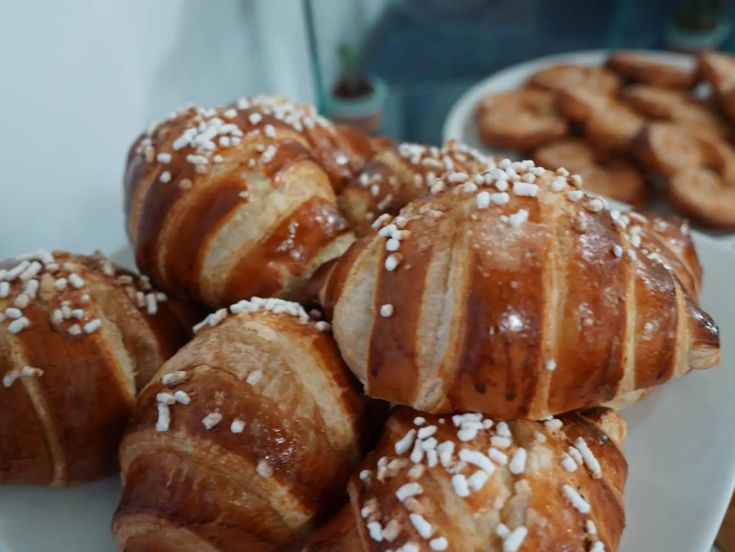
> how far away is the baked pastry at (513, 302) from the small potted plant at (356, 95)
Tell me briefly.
39.5 cm or so.
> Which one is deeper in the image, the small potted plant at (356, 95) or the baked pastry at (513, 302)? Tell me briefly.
That would be the small potted plant.
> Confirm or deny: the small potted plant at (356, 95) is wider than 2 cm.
yes
